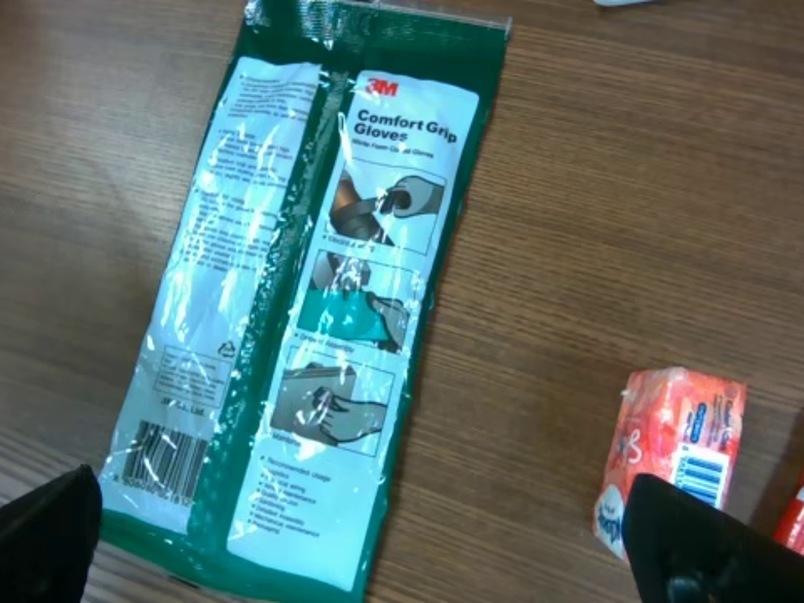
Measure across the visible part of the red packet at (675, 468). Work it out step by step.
Actual span ≈ 4.3 cm
Edges: (610, 452), (727, 482)
Span in pixels = √((727 - 610)² + (482 - 452)²) = 121 px
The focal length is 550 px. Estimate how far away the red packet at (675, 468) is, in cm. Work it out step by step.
Distance from the camera = focal length · actual span / span in pixels = 550 · 4.3 / 121 = 19.5 cm
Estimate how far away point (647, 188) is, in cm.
25.4
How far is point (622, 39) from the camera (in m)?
0.27
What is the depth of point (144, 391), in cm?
25.9
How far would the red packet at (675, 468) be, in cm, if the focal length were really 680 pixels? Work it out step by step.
Distance from the camera = focal length · actual span / span in pixels = 680 · 4.3 / 121 = 24.2 cm
